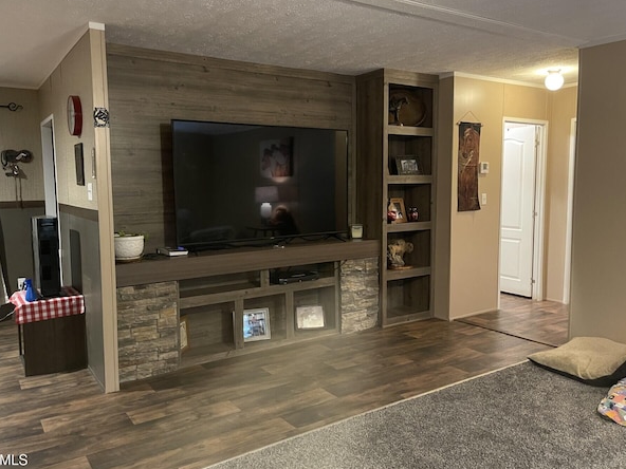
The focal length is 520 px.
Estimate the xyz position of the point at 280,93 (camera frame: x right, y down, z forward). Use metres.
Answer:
(-0.29, -1.26, 4.59)

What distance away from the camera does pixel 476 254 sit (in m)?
5.26

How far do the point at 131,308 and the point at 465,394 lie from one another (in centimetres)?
229

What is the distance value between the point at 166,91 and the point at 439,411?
9.91ft

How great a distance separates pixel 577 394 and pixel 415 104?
297 cm

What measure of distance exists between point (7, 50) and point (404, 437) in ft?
12.7

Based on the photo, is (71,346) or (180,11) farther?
(71,346)

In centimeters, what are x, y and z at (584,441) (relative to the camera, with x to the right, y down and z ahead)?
(142, 108, 275)

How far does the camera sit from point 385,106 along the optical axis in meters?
4.73

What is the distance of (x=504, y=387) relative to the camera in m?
3.46

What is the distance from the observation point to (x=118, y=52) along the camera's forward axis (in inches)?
148

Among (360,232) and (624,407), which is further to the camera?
(360,232)

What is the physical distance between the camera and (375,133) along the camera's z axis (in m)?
4.82

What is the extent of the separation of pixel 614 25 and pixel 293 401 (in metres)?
3.28

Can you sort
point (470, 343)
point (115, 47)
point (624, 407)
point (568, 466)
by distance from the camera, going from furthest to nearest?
point (470, 343) → point (115, 47) → point (624, 407) → point (568, 466)

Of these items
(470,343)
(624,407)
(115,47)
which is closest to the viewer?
(624,407)

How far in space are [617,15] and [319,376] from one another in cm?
305

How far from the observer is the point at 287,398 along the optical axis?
10.9ft

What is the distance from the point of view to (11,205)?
17.7 feet

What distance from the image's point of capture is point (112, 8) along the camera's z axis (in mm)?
2941

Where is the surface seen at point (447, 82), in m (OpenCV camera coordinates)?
(1.28, -1.45, 4.95)

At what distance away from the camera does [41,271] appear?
3859 millimetres

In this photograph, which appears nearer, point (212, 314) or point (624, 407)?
point (624, 407)
